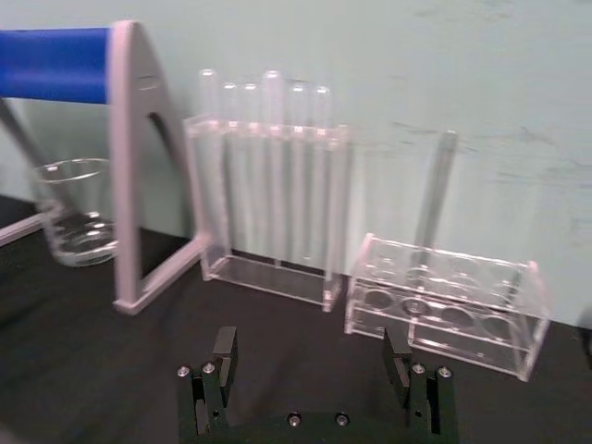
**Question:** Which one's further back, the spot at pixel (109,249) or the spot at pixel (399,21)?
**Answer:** the spot at pixel (109,249)

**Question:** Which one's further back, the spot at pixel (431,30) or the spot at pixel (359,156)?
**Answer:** the spot at pixel (359,156)

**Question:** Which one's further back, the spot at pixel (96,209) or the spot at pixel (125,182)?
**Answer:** the spot at pixel (96,209)

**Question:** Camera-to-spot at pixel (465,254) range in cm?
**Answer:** 36.5 centimetres

